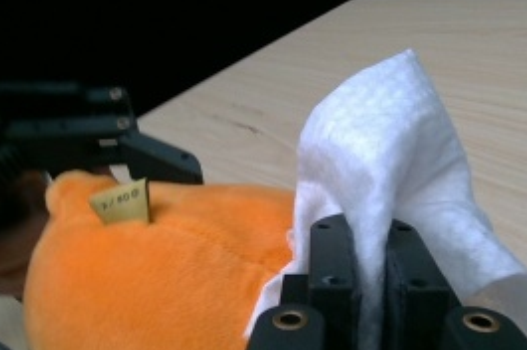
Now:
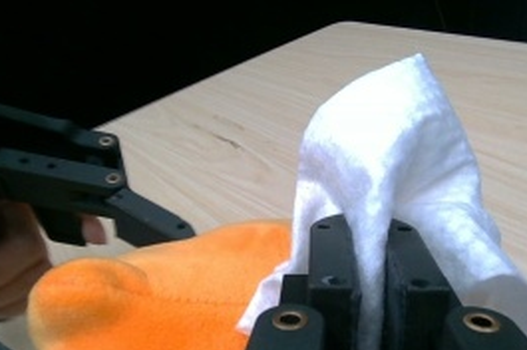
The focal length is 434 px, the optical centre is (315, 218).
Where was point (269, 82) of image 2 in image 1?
[287, 65]
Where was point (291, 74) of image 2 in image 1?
[309, 55]
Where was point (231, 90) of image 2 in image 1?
[249, 77]
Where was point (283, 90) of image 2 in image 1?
[301, 71]
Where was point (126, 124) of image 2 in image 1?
[147, 123]
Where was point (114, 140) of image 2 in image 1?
moved
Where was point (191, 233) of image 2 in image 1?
moved
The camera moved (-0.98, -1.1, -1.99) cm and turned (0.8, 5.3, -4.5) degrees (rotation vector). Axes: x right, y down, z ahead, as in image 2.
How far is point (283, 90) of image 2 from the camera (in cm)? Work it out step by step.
Match in image 1: (301, 71)
Lens distortion: small
Corrected for the turn = (301, 71) rotated by (-0.8, -5.3, 4.5) degrees = (272, 75)
Disparity in y = 75 - 90 = -15 px
Pixels from centre = 75 - 218 = -143 px
Depth = (focal length · move down - pixels from centre · move ahead) / disparity = (434 · (-1.1) - (-143) · (-1.99)) / (-15) = (-477.4 - 284.57) / (-15) = -761.97 / (-15) = 50.8 cm
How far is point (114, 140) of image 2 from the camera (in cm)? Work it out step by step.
Match in image 1: it moved, so can't triangulate
Depth ≈ 17.6 cm
